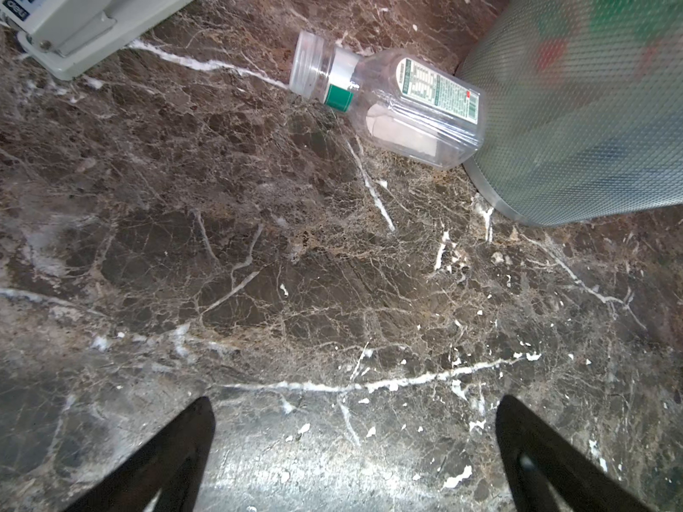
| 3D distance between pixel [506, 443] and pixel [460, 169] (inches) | 10.2 |
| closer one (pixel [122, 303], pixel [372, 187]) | pixel [122, 303] |
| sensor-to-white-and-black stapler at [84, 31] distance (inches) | 7.3 |
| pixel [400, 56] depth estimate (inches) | 8.5 |
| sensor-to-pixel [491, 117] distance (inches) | 9.8 |
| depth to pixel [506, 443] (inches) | 3.5 |
